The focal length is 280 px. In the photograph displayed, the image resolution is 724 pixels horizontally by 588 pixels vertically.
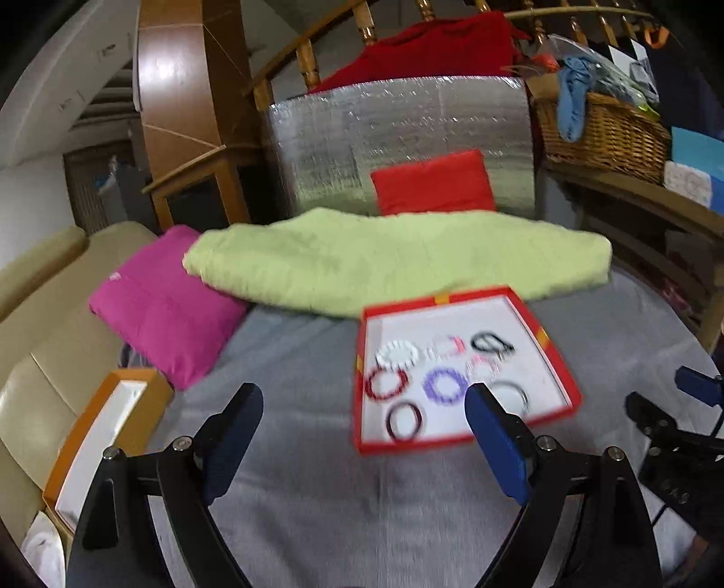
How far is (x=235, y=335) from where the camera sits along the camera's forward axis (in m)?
0.527

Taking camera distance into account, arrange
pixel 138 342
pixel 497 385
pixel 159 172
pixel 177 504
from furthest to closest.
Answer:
pixel 159 172 > pixel 138 342 > pixel 497 385 > pixel 177 504

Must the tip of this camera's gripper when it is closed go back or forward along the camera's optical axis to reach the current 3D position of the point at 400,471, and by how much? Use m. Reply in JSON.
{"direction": "forward", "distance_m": 0.124}

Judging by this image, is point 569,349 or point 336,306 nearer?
point 569,349

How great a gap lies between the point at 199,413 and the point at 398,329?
0.359m

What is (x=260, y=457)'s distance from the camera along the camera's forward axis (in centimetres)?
29.1

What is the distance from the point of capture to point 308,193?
101.7cm

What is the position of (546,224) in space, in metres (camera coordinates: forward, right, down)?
(0.506, 0.420, -0.196)

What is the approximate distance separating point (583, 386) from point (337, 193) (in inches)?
39.23

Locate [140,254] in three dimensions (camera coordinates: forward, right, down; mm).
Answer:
(523, -551, -140)

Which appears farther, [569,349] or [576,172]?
[576,172]

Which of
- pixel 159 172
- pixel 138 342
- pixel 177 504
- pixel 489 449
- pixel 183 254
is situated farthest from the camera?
pixel 159 172

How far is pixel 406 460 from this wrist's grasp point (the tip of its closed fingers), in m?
0.190

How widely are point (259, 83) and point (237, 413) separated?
1254mm

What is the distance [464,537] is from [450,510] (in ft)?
0.107

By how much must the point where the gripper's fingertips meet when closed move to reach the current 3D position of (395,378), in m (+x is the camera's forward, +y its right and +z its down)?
(0.236, 0.046, 0.058)

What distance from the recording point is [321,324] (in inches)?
20.19

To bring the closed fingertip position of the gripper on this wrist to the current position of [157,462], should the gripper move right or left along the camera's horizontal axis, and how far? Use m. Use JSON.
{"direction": "left", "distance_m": 0.059}

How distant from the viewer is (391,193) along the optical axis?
917mm

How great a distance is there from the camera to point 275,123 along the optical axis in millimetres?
842

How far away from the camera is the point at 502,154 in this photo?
805 millimetres

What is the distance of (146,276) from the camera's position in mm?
481

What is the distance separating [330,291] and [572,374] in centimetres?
41.0

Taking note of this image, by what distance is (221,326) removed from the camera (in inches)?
20.22

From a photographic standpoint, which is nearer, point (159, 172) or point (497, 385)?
point (497, 385)

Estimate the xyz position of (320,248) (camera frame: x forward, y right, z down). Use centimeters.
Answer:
(57.8, -8.8, -13.1)

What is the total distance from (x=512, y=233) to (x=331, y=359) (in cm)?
44.7
